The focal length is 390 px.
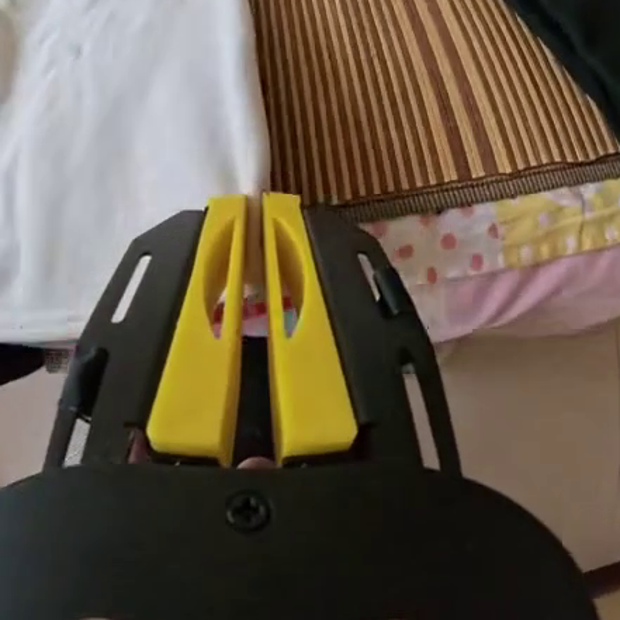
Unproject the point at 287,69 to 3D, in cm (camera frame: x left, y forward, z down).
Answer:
(1.3, 26.6, -18.3)

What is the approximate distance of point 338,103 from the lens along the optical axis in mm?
257

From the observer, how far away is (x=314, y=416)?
7.1cm

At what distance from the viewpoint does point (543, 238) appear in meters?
0.24

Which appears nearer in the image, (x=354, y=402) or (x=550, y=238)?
(x=354, y=402)

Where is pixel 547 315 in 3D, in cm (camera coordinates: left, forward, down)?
(-18.1, 28.1, 1.3)

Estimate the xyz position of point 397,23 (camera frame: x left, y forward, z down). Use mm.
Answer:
(-77, 249, -214)

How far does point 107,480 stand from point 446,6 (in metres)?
0.35

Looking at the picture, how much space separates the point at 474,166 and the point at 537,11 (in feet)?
0.44

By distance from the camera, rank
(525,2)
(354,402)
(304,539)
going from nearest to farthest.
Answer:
(304,539)
(354,402)
(525,2)

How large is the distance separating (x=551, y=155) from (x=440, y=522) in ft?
0.85

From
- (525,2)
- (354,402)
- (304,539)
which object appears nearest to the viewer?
(304,539)

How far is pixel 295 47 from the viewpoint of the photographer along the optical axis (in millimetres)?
264

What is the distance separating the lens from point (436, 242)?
251 mm

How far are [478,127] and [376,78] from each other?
8.2 centimetres

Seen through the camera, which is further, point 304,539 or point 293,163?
point 293,163

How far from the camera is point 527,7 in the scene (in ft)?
0.70

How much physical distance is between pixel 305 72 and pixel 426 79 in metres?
0.09

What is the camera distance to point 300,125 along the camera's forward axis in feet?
0.86

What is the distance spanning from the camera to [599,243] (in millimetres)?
230

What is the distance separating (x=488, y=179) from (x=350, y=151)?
96 mm

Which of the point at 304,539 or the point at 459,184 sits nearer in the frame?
the point at 304,539

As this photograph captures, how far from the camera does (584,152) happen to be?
0.739 ft
